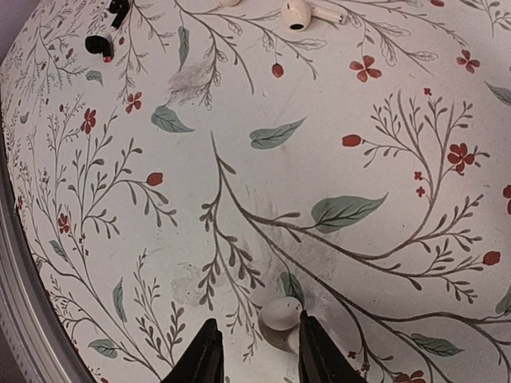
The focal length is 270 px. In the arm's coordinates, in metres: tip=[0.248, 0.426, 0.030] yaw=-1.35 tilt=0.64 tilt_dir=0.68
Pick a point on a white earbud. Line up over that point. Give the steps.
White earbud: pixel (297, 12)
Spot straight below the gripper: (269, 318)
Offset right in the image ≈ 0.021 m
Offset up in the image ≈ 0.138 m
Image right, in the arm's axes = (cos(yaw), sin(yaw)) = (cos(-1.35), sin(-1.35)) = (0.219, -0.976)
Image up, in the arm's axes = (-sin(yaw), cos(yaw)) = (0.976, 0.219)
Move = offset right · image right + offset up · image up = 0.021 · (0.219, -0.976) + 0.138 · (0.976, 0.219) = (0.139, 0.010) m
Goal = tip + move = (0.248, 0.426) + (0.139, 0.010) = (0.387, 0.436) m
Length of the move = √(0.139² + 0.010²) = 0.139 m
Lined up already (within 0.02 m)? 0.139 ≥ 0.02, so no
